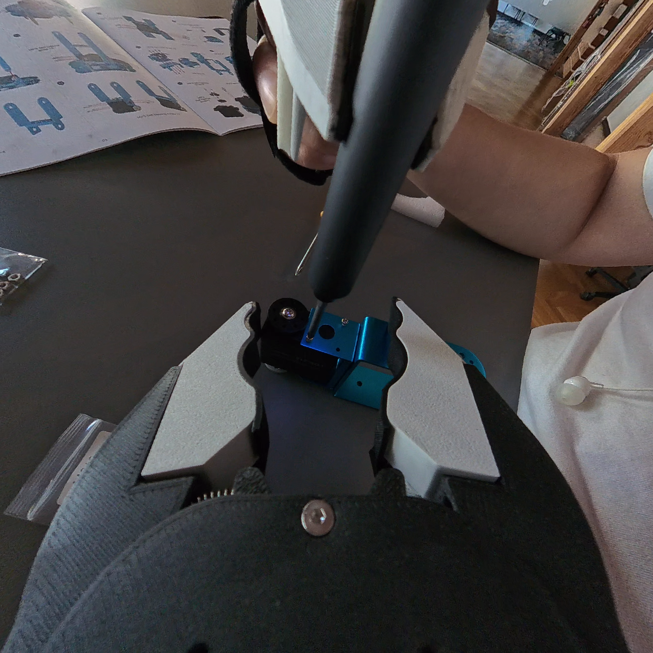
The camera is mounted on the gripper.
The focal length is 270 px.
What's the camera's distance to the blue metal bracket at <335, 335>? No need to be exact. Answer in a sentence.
I'd estimate 13 centimetres.
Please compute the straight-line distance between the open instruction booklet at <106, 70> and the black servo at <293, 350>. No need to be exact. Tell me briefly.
Close to 35 centimetres.
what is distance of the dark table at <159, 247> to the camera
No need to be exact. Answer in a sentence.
The camera is 19 centimetres from the dark table at <159, 247>.
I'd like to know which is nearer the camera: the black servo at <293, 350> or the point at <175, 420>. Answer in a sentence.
The point at <175, 420> is nearer.
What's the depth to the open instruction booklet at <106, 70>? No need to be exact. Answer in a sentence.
The camera is 27 centimetres from the open instruction booklet at <106, 70>.
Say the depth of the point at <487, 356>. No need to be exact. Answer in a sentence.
I'd say 22 centimetres.
